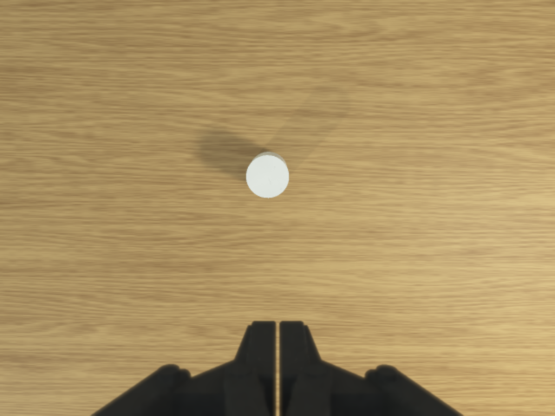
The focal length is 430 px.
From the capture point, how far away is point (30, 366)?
39.6 cm

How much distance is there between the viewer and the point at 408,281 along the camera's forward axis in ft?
1.252

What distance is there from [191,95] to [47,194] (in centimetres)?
14.9

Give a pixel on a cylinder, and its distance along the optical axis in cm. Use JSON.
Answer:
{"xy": [267, 175], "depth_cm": 32.1}

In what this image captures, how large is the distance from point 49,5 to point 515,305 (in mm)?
464

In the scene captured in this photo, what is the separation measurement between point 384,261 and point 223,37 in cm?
23.0

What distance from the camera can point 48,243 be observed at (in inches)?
14.73

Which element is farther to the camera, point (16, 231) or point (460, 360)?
point (460, 360)

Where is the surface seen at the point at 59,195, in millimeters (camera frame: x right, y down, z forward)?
(-185, -11, 366)

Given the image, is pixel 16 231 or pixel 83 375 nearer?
pixel 16 231

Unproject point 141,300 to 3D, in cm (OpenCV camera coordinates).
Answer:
(-12.1, 8.2, 38.4)

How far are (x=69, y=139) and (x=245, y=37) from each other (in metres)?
0.167

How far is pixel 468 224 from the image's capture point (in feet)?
1.221

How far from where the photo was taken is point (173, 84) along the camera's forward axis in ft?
1.146

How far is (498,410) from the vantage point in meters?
0.406

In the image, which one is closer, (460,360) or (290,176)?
(290,176)

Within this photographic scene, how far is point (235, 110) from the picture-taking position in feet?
1.159

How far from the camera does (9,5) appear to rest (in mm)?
338
